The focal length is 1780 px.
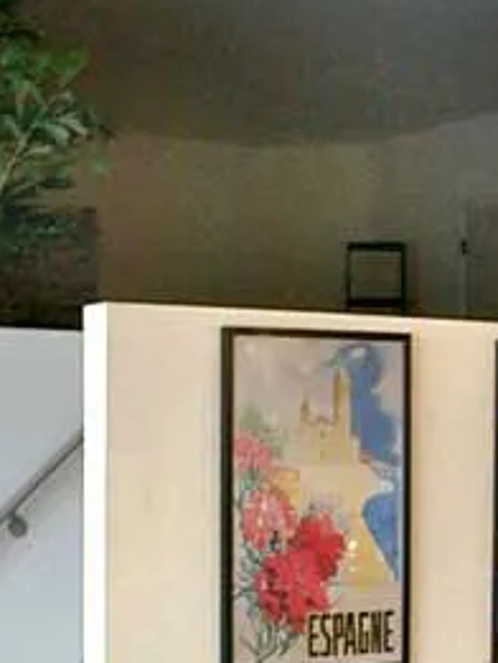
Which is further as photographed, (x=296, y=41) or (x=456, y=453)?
(x=296, y=41)

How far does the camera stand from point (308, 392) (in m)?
5.08

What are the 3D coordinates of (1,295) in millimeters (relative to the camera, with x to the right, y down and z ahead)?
(-874, -125, 6313)

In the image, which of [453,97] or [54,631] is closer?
[54,631]

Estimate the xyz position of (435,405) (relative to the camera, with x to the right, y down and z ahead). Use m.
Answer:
(0.56, 0.22, 5.35)

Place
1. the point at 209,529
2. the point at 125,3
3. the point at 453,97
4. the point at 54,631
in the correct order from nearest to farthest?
1. the point at 209,529
2. the point at 54,631
3. the point at 125,3
4. the point at 453,97

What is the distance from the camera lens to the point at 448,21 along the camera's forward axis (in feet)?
27.5

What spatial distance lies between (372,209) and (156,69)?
7.14 feet

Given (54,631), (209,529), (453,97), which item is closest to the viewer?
(209,529)

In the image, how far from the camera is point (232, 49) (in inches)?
349

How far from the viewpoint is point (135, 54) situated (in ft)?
29.1

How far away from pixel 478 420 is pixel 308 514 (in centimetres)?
70

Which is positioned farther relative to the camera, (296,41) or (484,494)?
(296,41)

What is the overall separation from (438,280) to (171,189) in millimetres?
1631

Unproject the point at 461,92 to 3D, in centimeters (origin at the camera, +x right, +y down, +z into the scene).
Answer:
(112, -125, 962)

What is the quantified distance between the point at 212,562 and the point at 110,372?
606 mm

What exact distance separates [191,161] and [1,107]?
4.64 meters

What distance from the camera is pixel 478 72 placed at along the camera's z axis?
30.2 ft

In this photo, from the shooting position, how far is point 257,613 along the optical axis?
493 centimetres

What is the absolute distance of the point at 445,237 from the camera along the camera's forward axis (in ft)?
33.6

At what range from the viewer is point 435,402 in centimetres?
535

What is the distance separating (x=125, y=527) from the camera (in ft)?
15.6

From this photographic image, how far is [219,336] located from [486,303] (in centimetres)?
505
